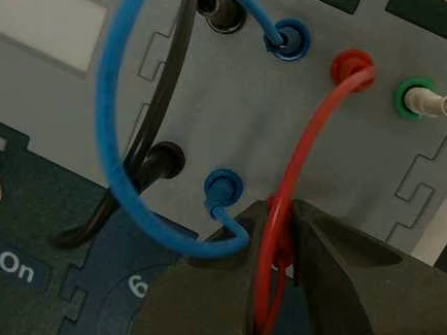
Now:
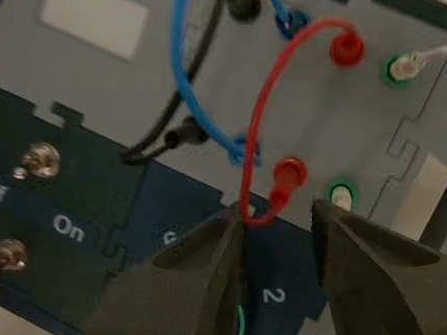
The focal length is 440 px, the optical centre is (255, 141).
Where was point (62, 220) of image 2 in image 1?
[8, 257]
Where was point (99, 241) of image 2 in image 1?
[52, 283]
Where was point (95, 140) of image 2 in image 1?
[44, 167]
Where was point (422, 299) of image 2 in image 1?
on the gripper
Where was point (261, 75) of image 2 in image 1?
[245, 98]
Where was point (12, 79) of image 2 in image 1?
out of view
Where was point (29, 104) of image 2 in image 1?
out of view
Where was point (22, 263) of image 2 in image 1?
out of view
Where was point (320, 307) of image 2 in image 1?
out of view
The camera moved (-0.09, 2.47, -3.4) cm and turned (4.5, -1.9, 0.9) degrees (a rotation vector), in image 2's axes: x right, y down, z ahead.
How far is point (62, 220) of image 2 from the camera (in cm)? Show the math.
In image 1: (8, 257)
Lens distortion: small
Corrected for the turn = (8, 257) rotated by (-4.5, 1.9, -0.9) degrees = (23, 296)
Parallax in y = 296 − 220 = 76 px
Pixels from centre = 296 − 141 = 155 px
Depth = (focal length × move down − pixels from centre × move ahead) / parallax = (440 × 2.47 − 155 × (-3.4)) / 76 = (1086.8 − (-527)) / 76 = 1613.8 / 76 = 21.2 cm
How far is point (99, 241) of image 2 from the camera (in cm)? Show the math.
In image 1: (52, 283)
Lens distortion: small
Corrected for the turn = (52, 283) rotated by (-4.5, 1.9, -0.9) degrees = (66, 323)
Parallax in y = 323 − 241 = 82 px
Pixels from centre = 323 − 141 = 182 px
Depth = (focal length × move down − pixels from centre × move ahead) / parallax = (440 × 2.47 − 182 × (-3.4)) / 82 = (1086.8 − (-618.8)) / 82 = 1705.6 / 82 = 20.8 cm
